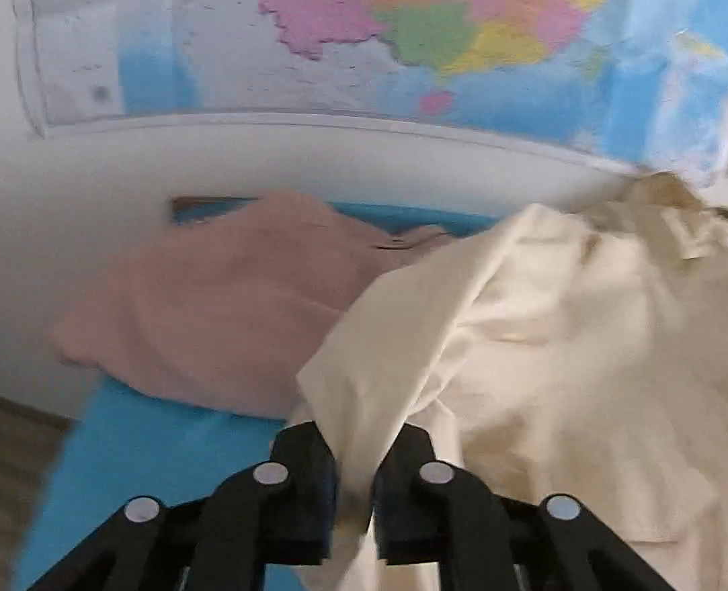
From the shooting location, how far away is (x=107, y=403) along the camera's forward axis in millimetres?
285

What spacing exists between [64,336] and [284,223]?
23.8cm

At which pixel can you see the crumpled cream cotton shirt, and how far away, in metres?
(580, 366), 0.273 metres

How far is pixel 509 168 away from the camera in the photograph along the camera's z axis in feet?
1.479

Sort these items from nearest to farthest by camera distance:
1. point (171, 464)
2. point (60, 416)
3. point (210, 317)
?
1. point (171, 464)
2. point (210, 317)
3. point (60, 416)

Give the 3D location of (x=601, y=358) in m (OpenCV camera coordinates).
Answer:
(0.187, 0.050, 0.284)

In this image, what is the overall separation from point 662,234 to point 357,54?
39.1cm

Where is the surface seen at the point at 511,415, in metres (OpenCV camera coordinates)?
(0.091, 0.073, 0.235)

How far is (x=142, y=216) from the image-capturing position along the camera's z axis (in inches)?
19.77

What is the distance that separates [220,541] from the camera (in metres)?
0.061

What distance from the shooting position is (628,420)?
9.94 inches

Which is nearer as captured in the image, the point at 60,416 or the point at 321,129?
the point at 321,129

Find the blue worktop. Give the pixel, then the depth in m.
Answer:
(156, 453), 0.261 m

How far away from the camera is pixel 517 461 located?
21.5 centimetres

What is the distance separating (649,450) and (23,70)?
781mm

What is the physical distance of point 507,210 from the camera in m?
0.487

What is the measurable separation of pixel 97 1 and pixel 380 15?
323 mm

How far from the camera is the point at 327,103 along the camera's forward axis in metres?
0.408

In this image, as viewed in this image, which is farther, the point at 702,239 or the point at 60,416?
the point at 60,416
